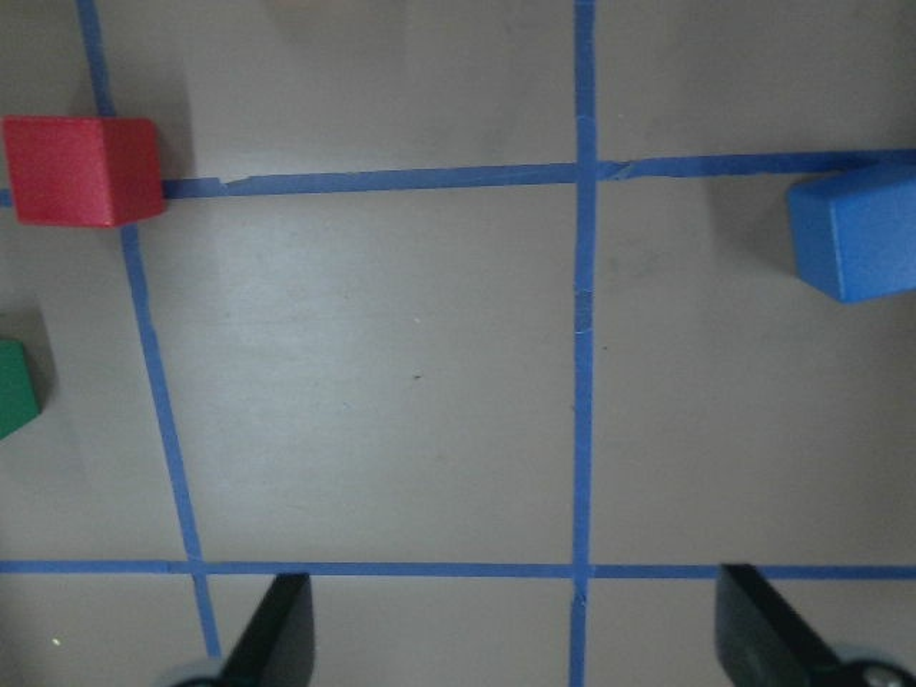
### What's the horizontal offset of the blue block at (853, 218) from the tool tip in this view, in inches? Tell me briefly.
6.2 inches right, roughly.

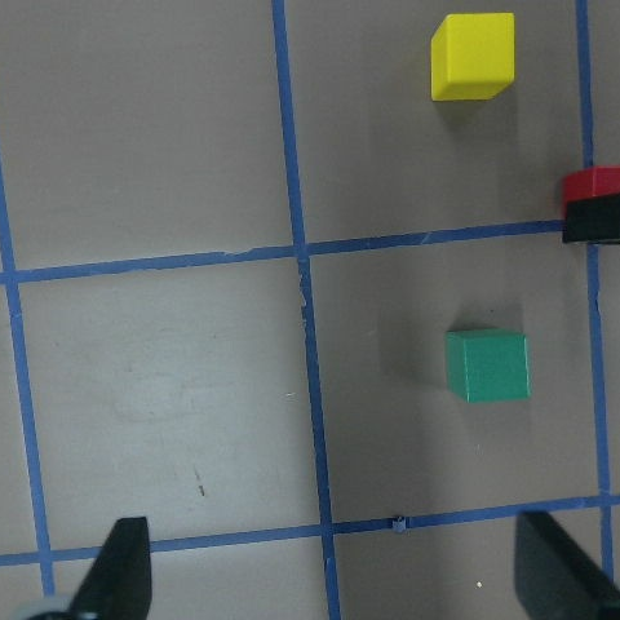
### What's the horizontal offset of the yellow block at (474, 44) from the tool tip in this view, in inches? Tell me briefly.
4.9 inches right, roughly.

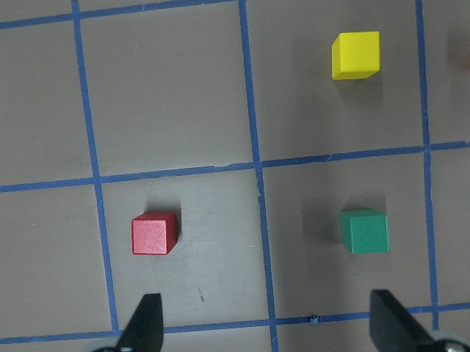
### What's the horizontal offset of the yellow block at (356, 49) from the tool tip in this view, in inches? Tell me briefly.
5.3 inches right, roughly.

